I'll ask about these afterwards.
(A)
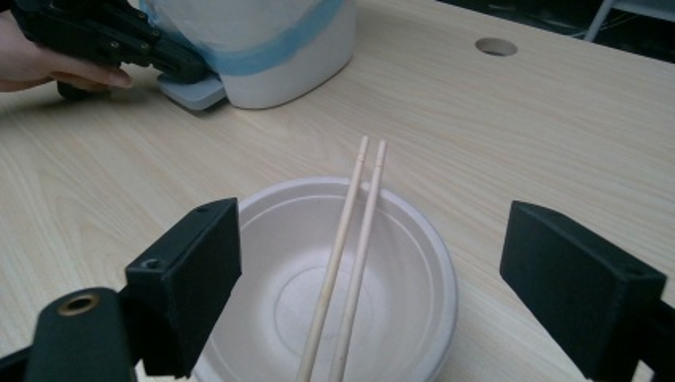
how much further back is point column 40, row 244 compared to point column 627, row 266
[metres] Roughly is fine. 0.17 m farther.
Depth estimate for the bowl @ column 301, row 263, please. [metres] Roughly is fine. The camera is 0.22 m from the bowl @ column 301, row 263.
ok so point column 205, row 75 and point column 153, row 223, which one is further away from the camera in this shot The farther one is point column 205, row 75.
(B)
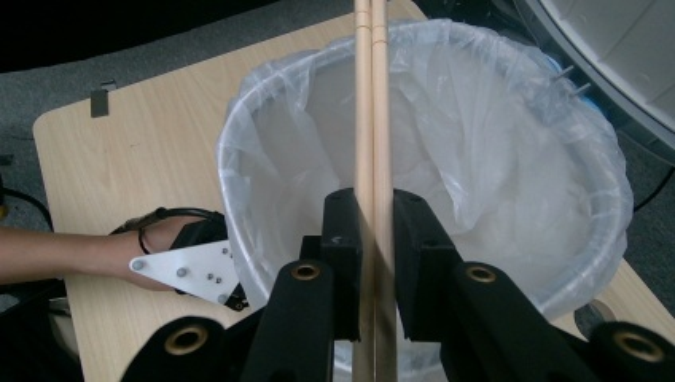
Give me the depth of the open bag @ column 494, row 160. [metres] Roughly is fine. Maybe 0.25 m.
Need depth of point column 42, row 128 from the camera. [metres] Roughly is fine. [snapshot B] Depth: 0.45 m.
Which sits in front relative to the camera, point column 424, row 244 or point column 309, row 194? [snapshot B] Should be point column 424, row 244.
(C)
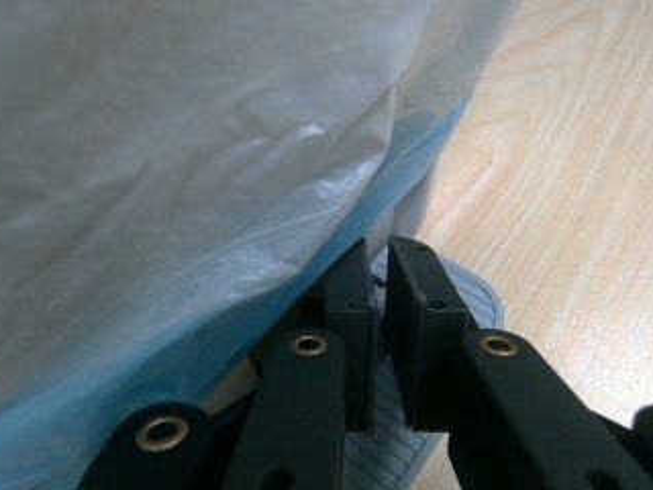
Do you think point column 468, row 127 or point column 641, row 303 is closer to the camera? Point column 641, row 303, by the look of it.
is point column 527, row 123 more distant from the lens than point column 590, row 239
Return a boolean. true
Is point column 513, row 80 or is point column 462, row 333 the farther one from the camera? I'd go with point column 513, row 80.
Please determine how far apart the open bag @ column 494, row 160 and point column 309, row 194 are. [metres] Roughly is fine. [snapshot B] Roughly 0.15 m.
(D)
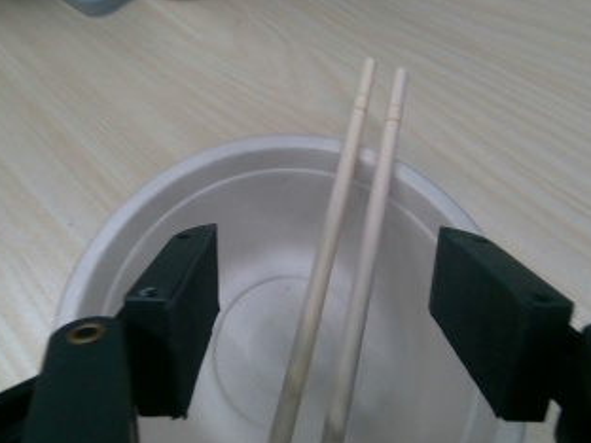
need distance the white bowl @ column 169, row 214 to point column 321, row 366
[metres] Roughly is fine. It comes to 0.08 m.
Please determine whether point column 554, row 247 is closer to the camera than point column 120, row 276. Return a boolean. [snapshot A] true
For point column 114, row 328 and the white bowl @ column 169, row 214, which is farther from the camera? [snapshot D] Probably the white bowl @ column 169, row 214.
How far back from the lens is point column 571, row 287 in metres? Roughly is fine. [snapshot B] I'd estimate 0.16 m.
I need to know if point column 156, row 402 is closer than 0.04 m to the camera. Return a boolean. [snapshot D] false
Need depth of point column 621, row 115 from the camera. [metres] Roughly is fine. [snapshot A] Looks like 0.32 m.
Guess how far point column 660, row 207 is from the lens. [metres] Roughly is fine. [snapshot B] It's about 1.20 m away.
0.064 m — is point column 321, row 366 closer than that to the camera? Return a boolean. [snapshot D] false
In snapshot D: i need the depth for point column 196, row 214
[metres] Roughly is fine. Somewhere near 0.14 m.
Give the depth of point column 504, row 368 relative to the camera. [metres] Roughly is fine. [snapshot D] It's roughly 0.07 m from the lens.
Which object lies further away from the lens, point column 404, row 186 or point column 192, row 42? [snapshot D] That's point column 192, row 42.
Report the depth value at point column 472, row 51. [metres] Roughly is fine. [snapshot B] Looks like 0.23 m.
